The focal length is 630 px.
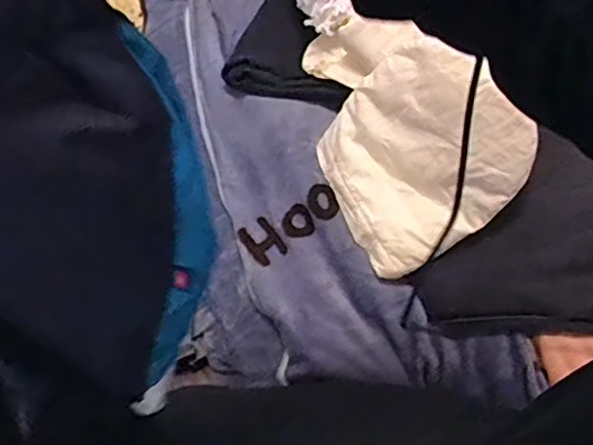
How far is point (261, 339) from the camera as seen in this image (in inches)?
28.38

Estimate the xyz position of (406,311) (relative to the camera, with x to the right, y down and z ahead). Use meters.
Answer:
(0.115, 0.093, 0.657)

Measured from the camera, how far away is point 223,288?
776mm

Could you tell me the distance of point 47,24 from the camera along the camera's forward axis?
254 millimetres

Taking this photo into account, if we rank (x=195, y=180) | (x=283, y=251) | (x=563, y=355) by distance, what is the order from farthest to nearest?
(x=283, y=251) > (x=563, y=355) > (x=195, y=180)

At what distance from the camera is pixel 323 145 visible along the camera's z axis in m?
0.727

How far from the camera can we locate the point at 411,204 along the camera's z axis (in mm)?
655

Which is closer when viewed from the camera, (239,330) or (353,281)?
(353,281)

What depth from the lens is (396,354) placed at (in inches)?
25.89

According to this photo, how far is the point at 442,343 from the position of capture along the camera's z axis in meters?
0.650

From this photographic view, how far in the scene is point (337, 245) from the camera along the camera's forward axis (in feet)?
2.270

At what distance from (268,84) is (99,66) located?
542 mm

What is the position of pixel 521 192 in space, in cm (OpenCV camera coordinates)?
(22.5, -2.9, 61.3)

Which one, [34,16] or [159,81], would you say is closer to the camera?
[34,16]

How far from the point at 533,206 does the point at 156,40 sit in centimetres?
58.7

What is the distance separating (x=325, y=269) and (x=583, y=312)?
0.880ft

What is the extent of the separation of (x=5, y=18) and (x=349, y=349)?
0.495 meters

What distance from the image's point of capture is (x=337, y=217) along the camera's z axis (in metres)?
0.698

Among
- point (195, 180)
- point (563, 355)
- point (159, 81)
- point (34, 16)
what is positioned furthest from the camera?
point (563, 355)

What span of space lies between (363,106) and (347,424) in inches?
12.80

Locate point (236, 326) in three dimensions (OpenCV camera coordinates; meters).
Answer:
(-0.068, 0.120, 0.753)

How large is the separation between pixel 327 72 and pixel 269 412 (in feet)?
1.271

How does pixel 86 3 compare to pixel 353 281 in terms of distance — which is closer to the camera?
pixel 86 3
